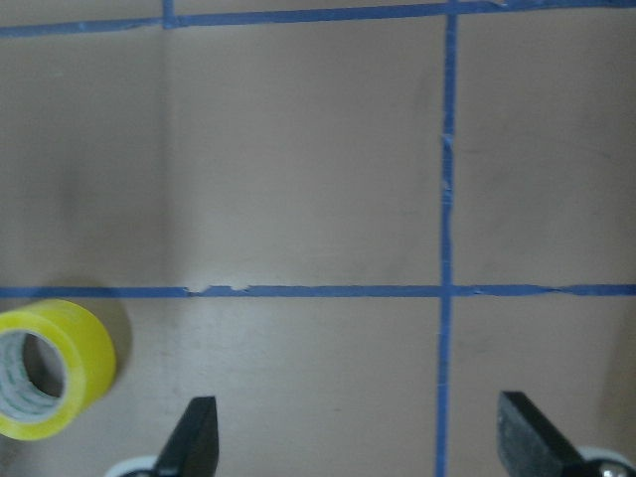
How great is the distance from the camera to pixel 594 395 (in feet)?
1.306

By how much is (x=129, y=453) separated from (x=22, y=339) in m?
0.147

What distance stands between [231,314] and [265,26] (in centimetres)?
25.3

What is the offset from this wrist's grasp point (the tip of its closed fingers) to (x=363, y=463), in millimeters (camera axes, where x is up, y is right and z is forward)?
(-147, 25, 257)

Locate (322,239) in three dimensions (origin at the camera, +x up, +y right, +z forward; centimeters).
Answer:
(-0.4, -0.1, 40.3)

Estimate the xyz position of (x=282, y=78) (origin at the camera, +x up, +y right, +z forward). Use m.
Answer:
(0.135, -0.035, 0.394)

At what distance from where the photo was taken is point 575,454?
0.112 meters

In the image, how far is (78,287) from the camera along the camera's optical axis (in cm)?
42.3

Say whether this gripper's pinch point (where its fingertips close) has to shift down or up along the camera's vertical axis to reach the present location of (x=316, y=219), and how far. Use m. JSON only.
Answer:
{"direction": "up", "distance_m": 0.074}

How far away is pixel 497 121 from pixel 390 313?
187 mm

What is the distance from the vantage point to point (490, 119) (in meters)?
0.385

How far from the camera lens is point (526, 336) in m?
0.398

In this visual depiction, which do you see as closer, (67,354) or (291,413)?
(67,354)

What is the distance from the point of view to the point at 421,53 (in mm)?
385

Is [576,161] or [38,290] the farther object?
[38,290]

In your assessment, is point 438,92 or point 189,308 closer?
point 438,92

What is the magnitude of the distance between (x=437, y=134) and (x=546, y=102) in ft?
0.302

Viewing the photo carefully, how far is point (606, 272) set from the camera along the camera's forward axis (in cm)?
38.9

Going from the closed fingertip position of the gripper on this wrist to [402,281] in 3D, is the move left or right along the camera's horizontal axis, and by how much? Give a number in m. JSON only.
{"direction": "right", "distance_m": 0.058}

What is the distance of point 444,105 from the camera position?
387 millimetres

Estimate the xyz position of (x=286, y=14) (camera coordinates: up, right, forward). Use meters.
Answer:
(0.187, -0.032, 0.389)

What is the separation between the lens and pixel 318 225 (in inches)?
15.82

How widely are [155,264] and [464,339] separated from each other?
0.928ft

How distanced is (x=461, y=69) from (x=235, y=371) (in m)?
0.329

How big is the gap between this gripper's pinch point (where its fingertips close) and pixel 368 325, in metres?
0.249
